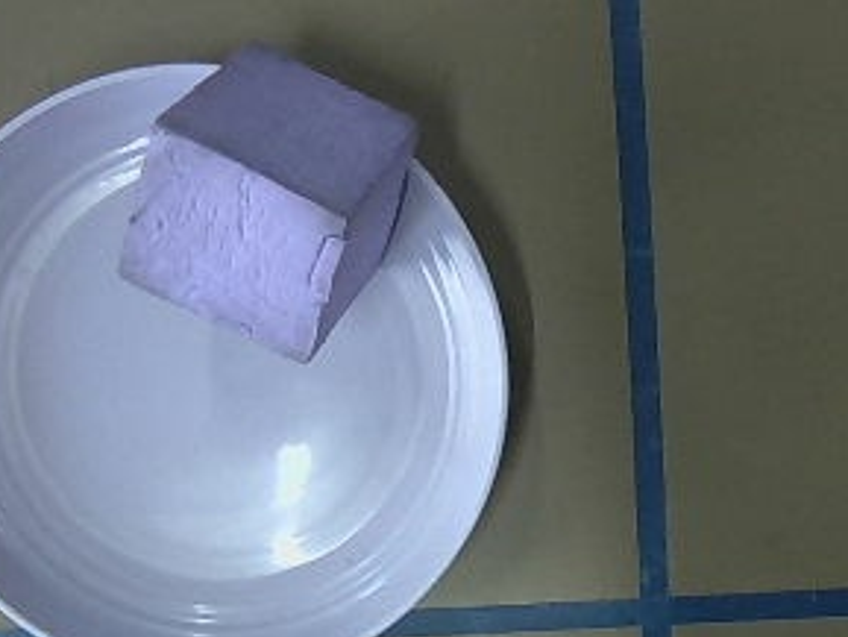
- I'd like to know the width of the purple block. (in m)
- 0.074 m.
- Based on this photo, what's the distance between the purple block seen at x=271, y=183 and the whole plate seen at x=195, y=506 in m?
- 0.138 m.
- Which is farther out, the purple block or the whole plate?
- The whole plate.
